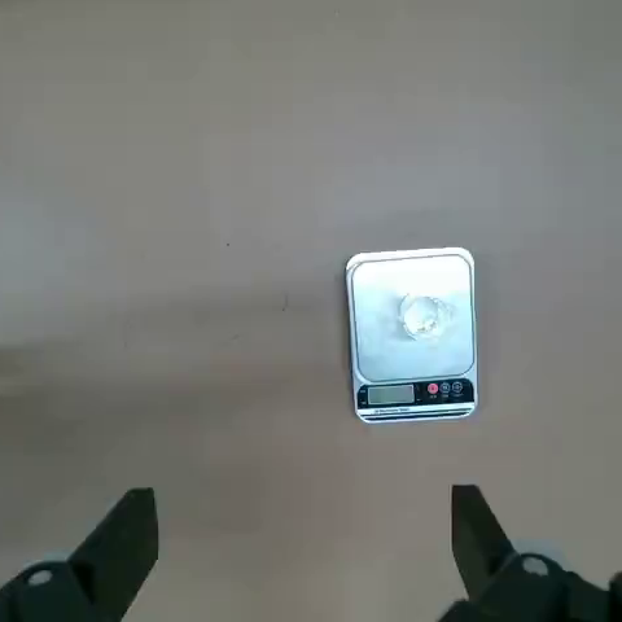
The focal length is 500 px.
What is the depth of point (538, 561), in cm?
9.5
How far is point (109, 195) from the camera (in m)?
0.587
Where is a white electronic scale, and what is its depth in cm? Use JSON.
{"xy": [410, 388], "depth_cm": 59.0}
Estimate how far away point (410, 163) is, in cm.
58.0
